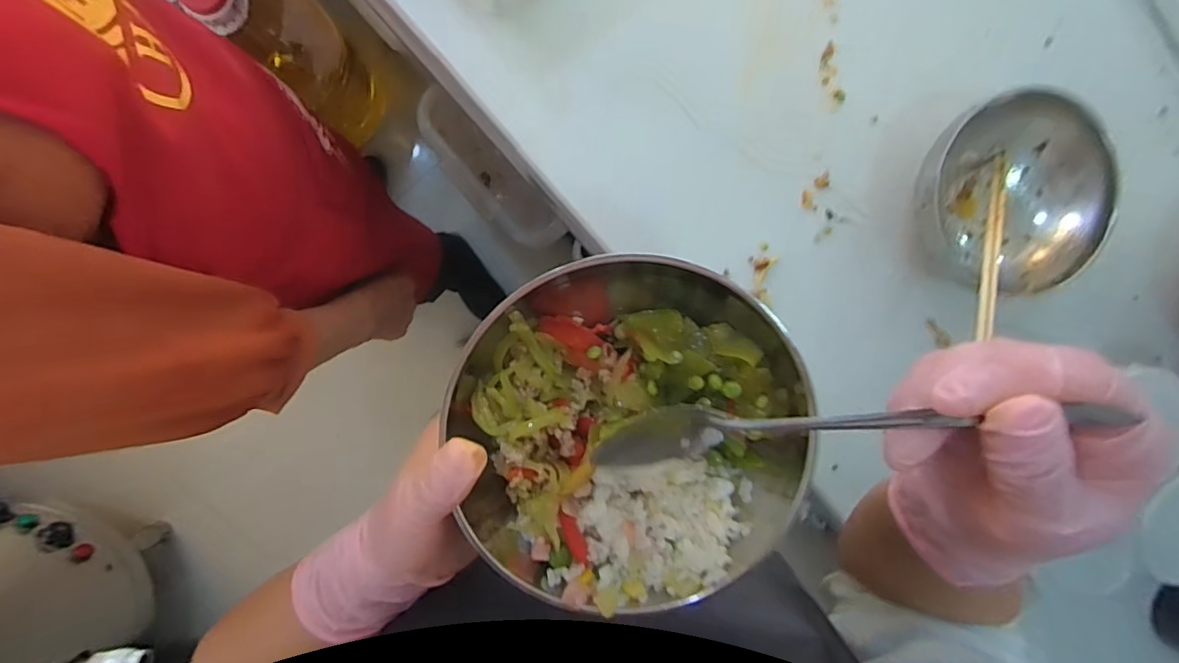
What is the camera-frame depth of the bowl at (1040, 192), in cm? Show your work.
Edge pixels: (1023, 87), (1021, 295)
Physical span across the view ≈ 18.5 cm
Span in the image = √((1023 − 1021)² + (295 − 87)²) = 208 px
Focal length ≈ 550 px
Depth = focal length × physical span ÷ span in the image = 550 × 18.5 ÷ 208 = 48.9 cm
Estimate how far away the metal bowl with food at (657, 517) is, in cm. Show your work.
Edge pixels: (443, 437), (816, 437)
Physical span across the view ≈ 16.8 cm
Span in the image = 816 − 443 = 373 px
Depth = focal length × physical span ÷ span in the image = 550 × 16.8 ÷ 373 = 24.8 cm
